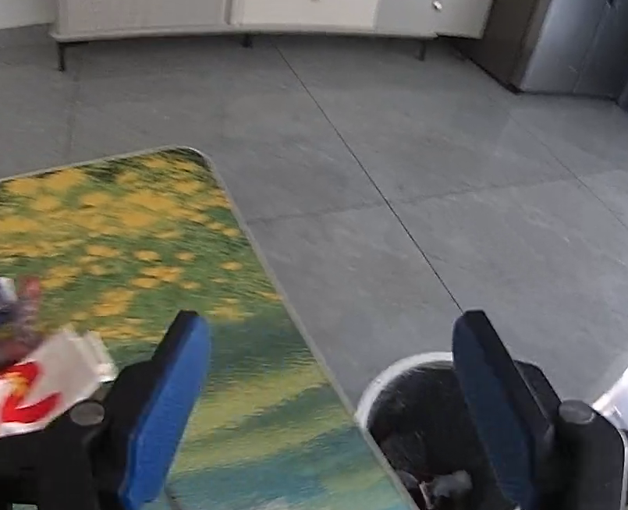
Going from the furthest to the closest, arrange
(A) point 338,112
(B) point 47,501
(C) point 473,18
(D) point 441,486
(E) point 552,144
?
(C) point 473,18, (E) point 552,144, (A) point 338,112, (D) point 441,486, (B) point 47,501

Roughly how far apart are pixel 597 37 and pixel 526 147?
2.744 ft

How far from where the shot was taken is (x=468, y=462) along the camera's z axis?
0.631 meters

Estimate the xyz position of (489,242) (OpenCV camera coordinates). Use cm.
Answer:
(45.6, -2.6, 119.0)

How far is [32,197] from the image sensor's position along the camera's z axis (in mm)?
400

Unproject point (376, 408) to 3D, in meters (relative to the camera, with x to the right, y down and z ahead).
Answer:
(0.075, 0.191, 0.570)

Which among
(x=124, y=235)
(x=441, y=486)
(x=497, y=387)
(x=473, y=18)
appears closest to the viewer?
(x=497, y=387)

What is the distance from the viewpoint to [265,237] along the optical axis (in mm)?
1072

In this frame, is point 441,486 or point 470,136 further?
point 470,136

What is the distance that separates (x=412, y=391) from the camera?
0.613 m

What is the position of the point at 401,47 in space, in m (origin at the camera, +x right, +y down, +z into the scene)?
(0.408, -0.962, 2.065)

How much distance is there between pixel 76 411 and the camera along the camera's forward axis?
7.7cm

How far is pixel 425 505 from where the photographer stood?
56.7 centimetres

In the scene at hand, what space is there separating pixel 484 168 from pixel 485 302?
0.575m

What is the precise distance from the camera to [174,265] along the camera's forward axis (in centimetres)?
37.7

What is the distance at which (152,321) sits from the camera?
0.337 m

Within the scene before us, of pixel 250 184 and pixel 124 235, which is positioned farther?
pixel 250 184

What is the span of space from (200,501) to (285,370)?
0.110 meters

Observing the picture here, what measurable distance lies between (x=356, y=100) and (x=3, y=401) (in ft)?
5.075

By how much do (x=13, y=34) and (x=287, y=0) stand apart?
1.121 m

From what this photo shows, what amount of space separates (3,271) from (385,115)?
1413mm

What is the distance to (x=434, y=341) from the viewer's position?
940 mm

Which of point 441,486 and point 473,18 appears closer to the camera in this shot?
point 441,486
